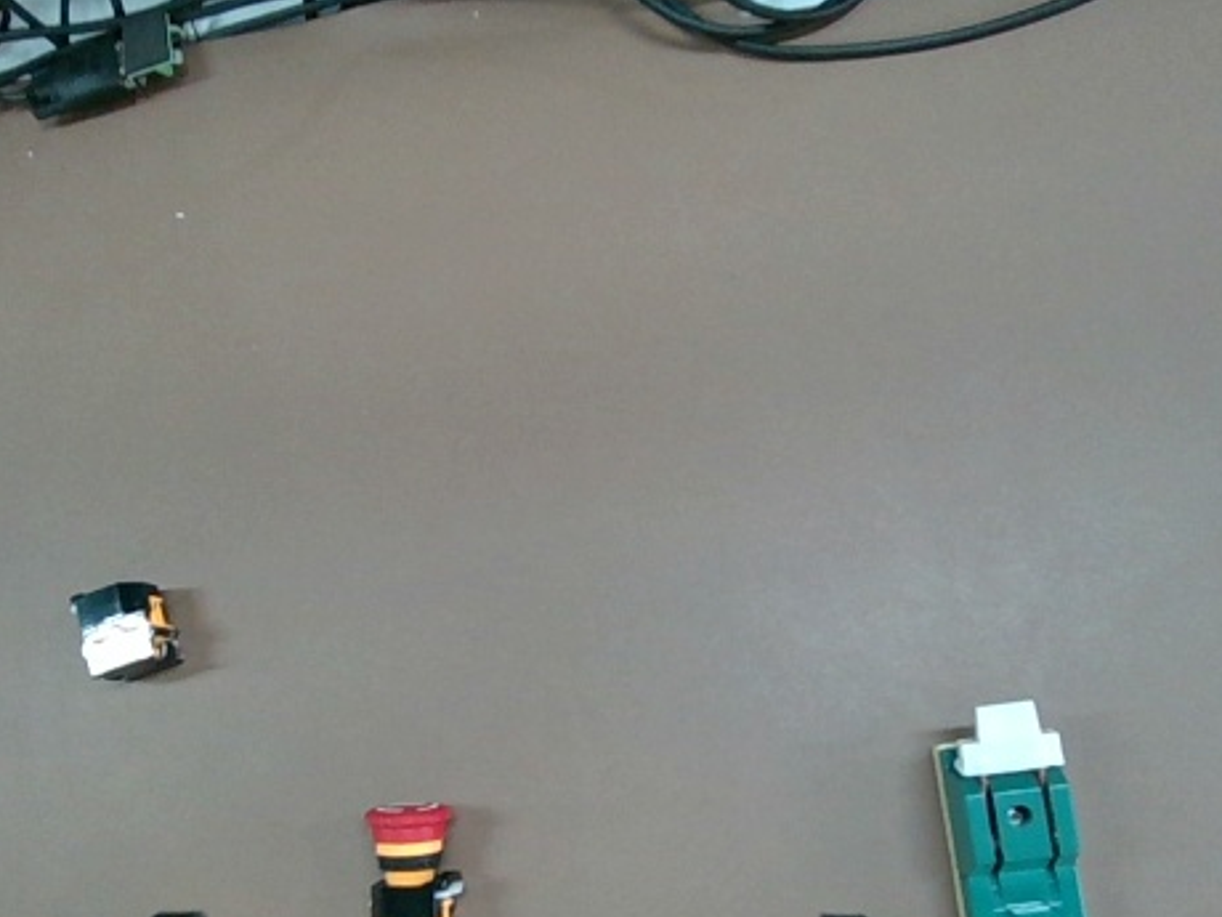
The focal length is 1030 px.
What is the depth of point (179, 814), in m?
0.500
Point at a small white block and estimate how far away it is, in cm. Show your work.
Pixel: (1008, 745)
Opposite edges: (1009, 703), (1009, 772)
Size in the image = 772 − 703 = 69 px
Actual size ≈ 2.7 cm
Distance from the camera = focal length × actual size ÷ size in the image = 1030 × 2.7 ÷ 69 = 40.3 cm
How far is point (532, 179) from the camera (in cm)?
51.8
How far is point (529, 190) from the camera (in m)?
0.517
